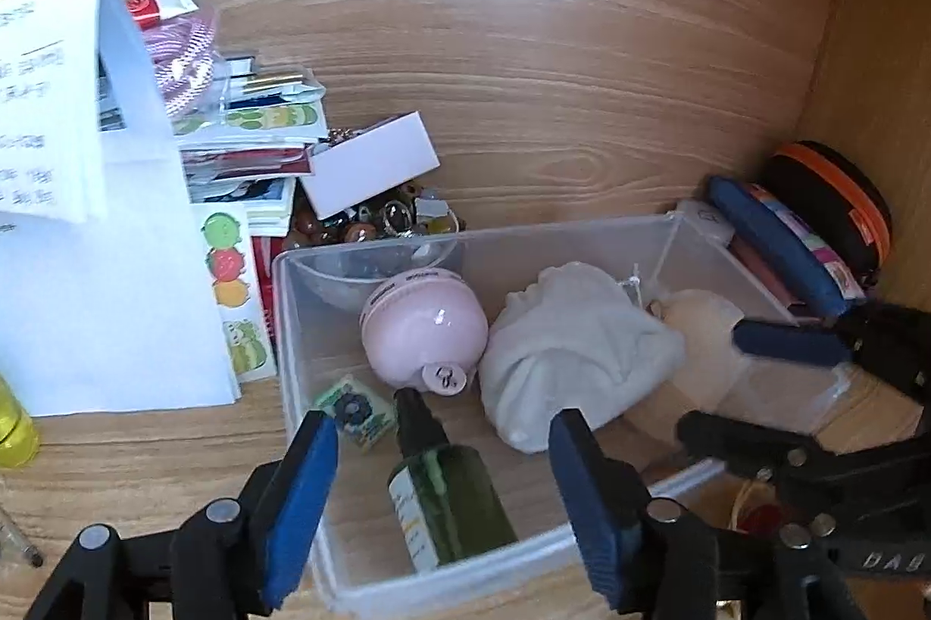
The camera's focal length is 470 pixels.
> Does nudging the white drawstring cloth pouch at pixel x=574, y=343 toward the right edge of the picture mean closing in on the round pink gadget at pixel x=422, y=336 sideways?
No
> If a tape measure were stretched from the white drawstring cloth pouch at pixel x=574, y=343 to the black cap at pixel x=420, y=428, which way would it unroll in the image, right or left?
Left
